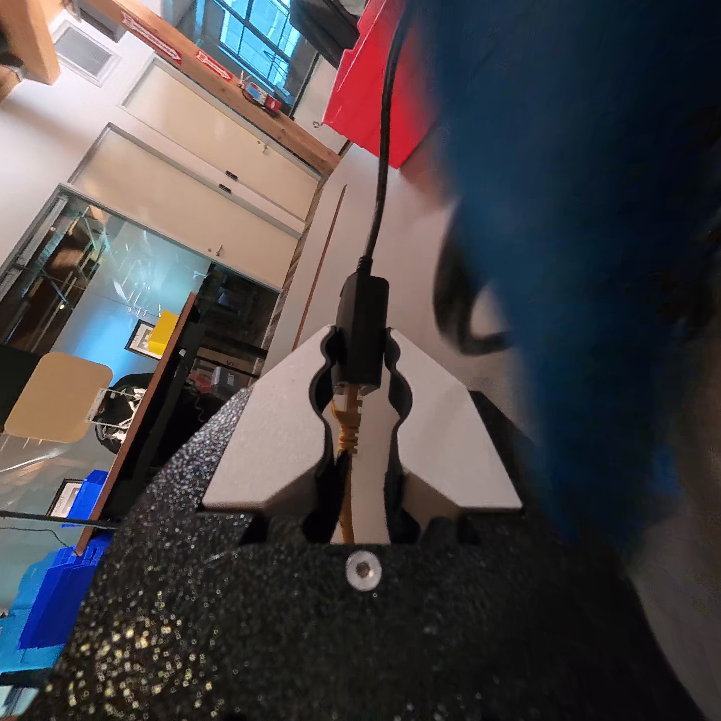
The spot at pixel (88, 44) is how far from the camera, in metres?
Roughly 3.360 metres from the viewpoint.
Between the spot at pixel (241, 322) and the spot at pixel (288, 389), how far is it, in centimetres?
That's roughly 420.4 centimetres.
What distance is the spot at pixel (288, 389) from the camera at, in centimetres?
It's 9.4 centimetres away.
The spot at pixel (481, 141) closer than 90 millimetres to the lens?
nope
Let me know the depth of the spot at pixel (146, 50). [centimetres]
It's roughly 370.2 centimetres from the lens.
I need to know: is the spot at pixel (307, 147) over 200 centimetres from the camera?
yep
